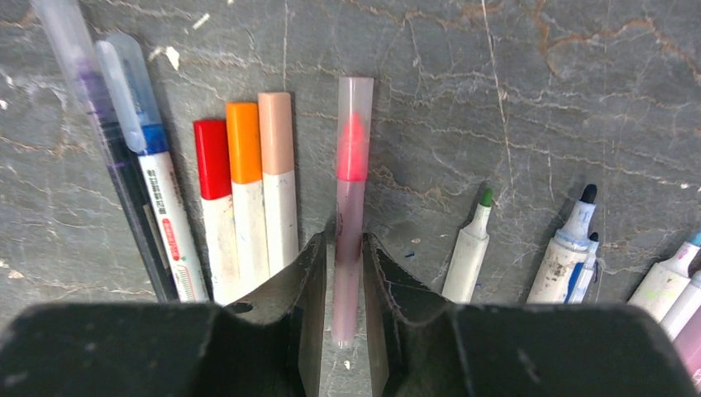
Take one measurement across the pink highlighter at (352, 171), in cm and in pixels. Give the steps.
True size ≈ 11.3 cm
Endpoints: (347, 347), (356, 76)
Apparent size = √((356 - 347)² + (347 - 76)²) = 271 px
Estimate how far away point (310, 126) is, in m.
0.142
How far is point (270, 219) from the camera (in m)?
0.144
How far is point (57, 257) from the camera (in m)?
0.162
